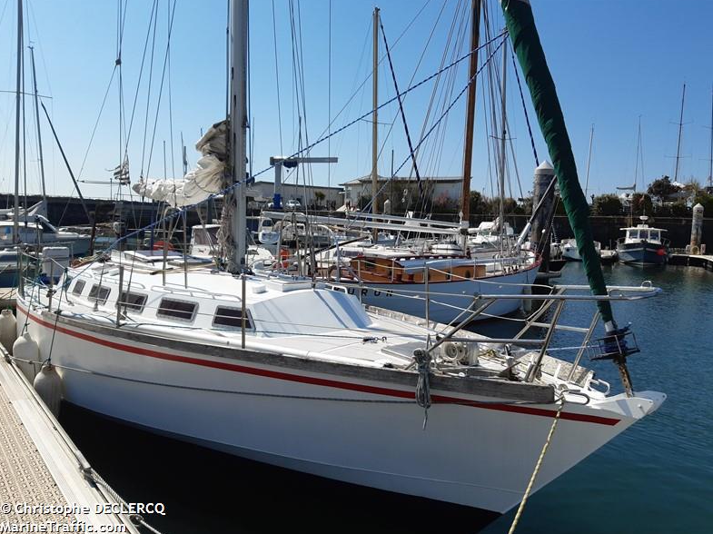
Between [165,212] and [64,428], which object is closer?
[64,428]

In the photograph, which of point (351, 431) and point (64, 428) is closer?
point (351, 431)

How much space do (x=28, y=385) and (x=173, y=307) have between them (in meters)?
3.19

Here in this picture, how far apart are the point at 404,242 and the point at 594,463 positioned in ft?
56.6

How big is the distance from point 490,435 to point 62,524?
14.4 ft

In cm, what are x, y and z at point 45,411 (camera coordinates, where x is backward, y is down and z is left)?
(-801, 215, 462)

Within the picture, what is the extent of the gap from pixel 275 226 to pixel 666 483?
1565 centimetres

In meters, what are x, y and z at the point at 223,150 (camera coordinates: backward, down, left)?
(-9.45, -2.05, 2.33)

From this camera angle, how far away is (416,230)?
61.5 feet

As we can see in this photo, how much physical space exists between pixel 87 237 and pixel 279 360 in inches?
1334

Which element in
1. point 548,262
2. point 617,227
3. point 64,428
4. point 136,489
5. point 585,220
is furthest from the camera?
point 617,227

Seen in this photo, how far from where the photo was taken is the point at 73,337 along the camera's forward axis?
28.6 ft

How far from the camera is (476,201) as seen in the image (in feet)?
196

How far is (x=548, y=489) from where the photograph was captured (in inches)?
325

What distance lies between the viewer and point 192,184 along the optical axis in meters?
9.74

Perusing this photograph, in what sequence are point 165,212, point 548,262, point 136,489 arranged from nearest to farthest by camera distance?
1. point 136,489
2. point 165,212
3. point 548,262

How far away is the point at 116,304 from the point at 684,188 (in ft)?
272

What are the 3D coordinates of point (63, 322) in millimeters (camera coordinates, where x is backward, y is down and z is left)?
(-8857, 919, 4824)

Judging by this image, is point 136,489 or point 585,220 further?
point 136,489

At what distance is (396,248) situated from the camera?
22.7m

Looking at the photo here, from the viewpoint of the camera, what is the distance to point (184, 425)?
746 centimetres

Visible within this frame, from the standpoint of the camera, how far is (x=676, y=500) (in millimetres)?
8190

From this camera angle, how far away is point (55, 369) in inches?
368
